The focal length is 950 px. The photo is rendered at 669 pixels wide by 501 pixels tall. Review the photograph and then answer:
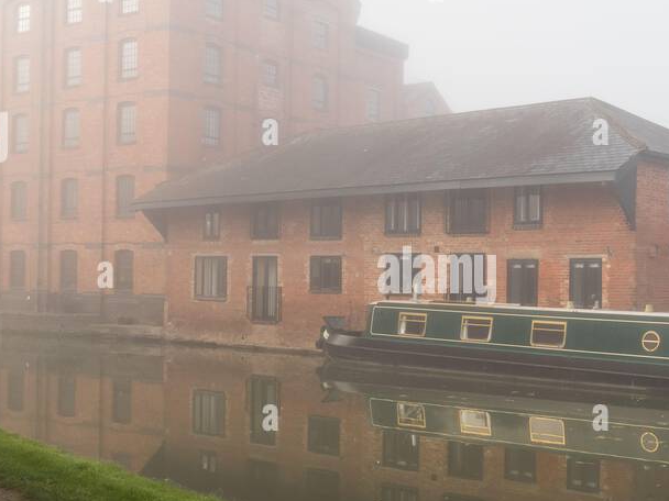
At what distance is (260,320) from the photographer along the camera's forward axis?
1177 inches

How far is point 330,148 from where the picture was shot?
30921mm

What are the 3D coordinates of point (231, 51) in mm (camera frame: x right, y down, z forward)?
(-3798, -7482, 37410)

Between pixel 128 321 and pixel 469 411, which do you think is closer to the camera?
pixel 469 411

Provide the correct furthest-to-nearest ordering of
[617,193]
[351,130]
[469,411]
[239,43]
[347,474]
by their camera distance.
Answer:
[239,43] > [351,130] > [617,193] > [469,411] > [347,474]

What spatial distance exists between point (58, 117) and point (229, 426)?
26593mm

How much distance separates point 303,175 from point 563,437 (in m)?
16.8

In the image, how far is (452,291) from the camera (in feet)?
82.3

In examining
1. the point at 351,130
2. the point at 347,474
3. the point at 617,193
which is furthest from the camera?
the point at 351,130

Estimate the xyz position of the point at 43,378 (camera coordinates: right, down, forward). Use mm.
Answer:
(-6316, 2832, 21502)

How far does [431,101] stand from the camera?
5154cm

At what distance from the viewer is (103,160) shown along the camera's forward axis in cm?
3678

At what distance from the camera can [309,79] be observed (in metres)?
40.9

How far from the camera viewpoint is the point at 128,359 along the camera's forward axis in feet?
85.4

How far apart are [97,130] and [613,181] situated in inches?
859

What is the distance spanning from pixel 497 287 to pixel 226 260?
33.3 ft

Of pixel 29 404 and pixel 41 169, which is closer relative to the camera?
pixel 29 404

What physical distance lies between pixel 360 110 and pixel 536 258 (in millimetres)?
21259

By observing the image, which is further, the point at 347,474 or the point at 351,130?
the point at 351,130

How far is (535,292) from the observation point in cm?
2405

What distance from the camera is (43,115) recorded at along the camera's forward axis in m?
39.5

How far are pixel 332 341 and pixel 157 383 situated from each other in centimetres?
544

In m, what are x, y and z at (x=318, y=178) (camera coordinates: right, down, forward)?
(-0.43, -2.09, 28.55)
